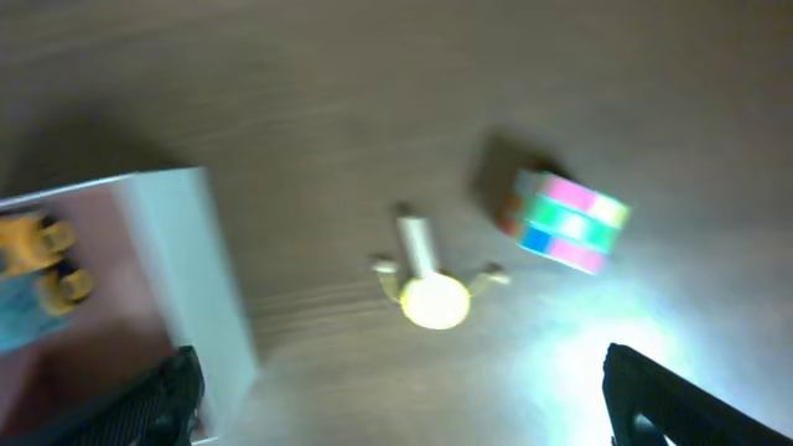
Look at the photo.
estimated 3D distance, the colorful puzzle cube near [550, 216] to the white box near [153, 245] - 26.6 centimetres
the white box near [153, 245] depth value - 24.9 centimetres
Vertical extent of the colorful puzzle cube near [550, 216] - 5.5 centimetres
